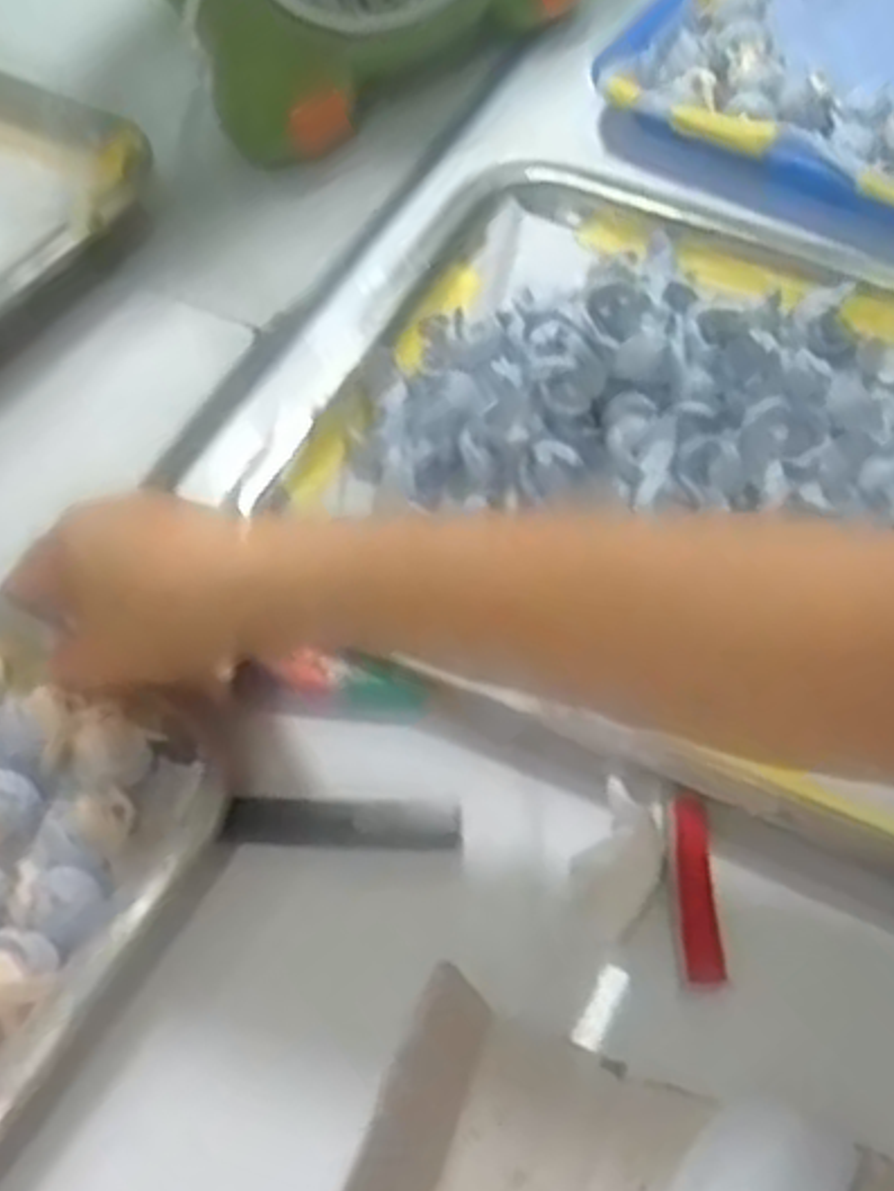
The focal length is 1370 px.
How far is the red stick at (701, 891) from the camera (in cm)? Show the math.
Edges: (681, 792), (707, 990)
Actual size ~ 6.6 cm
Size in the image = sqrt((707 - 681)**2 + (990 - 792)**2) = 200 px
Distance = focal length * actual size / size in the image = 1370 * 6.6 / 200 = 45.2 cm
